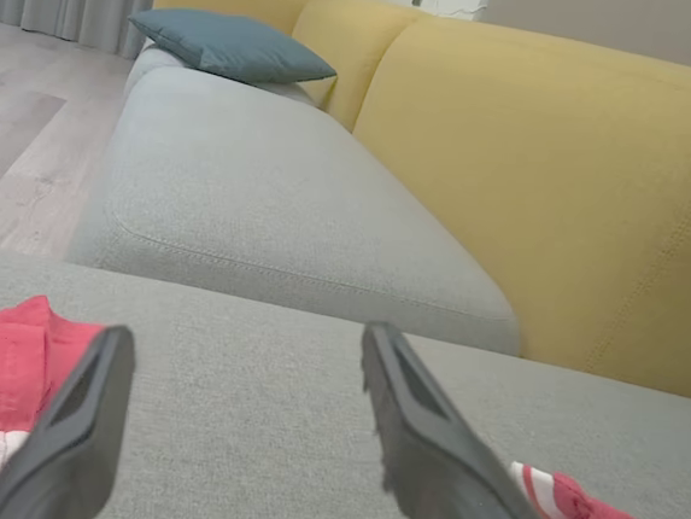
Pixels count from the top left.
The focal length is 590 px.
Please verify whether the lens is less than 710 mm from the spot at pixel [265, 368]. yes
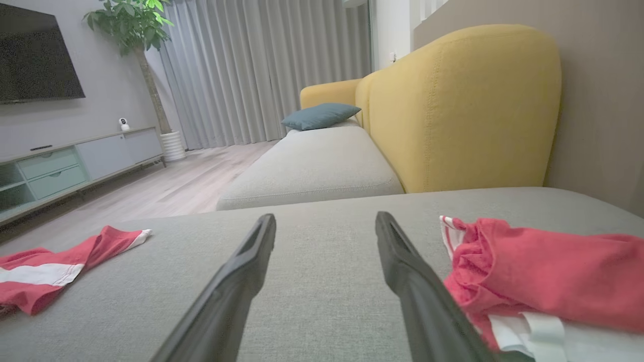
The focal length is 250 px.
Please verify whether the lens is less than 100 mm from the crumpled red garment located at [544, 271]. no
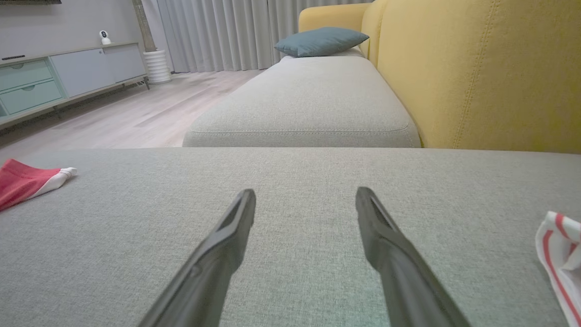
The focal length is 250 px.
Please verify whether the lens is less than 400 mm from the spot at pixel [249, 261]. yes
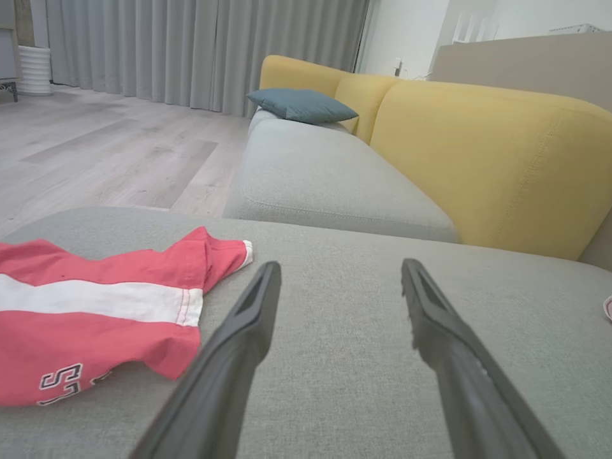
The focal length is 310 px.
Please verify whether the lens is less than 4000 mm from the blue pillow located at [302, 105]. yes
